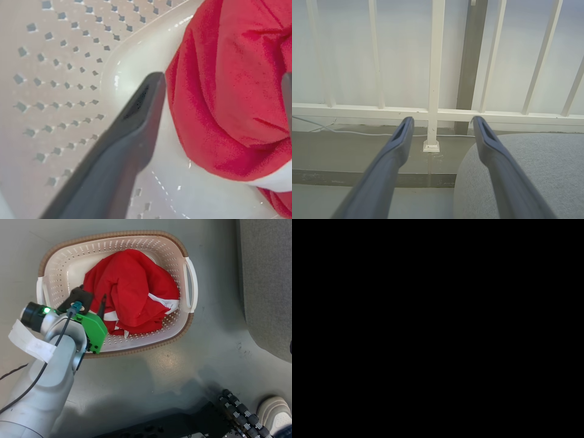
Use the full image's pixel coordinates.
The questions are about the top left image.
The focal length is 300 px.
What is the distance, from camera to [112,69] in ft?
0.789

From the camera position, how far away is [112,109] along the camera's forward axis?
0.242 metres

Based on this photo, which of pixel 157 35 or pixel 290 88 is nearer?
pixel 290 88

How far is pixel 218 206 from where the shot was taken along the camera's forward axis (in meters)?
0.237

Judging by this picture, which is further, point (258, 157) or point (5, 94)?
point (258, 157)

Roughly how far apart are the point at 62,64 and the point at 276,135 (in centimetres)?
12.7

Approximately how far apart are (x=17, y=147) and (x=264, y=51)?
0.117m

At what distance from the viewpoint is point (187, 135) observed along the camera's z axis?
18.4 cm

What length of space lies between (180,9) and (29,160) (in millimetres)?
149

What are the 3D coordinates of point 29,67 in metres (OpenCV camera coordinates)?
(-0.056, -0.021, 0.156)

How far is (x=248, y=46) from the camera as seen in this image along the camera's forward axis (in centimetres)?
13.1

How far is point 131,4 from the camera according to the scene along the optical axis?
19.2cm

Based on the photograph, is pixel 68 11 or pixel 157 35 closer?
pixel 68 11

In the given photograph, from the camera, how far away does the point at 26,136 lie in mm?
150

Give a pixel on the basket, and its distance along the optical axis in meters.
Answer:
[27, 9], 0.138 meters

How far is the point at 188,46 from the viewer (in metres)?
0.182

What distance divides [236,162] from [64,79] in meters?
0.113

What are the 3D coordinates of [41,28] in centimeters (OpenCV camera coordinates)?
(-5.0, -4.0, 15.2)
